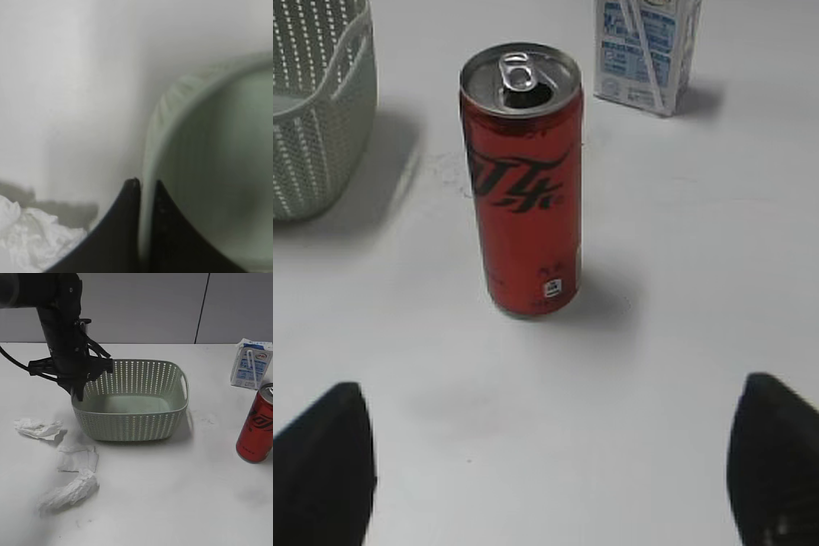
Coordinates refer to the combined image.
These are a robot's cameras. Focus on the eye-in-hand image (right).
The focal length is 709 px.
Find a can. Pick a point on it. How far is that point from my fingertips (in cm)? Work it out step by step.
Where the fingertips would meet: at (554, 436), depth ~ 12.1 cm
Can: at (519, 183), depth ~ 34.4 cm
Forward = object depth - fingertip depth = 34.4 - 12.1 = 22.3 cm
Right of the fingertips ~ -1.9 cm
Down from the fingertips ~ -7.6 cm
Straight-line distance = sqrt(forward**2 + right**2 + down**2) = sqrt(22.3**2 + (-1.9)**2 + (-7.6)**2) = 23.6 cm
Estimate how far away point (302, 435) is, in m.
0.097
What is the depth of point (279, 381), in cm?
40.1
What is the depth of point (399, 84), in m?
0.586
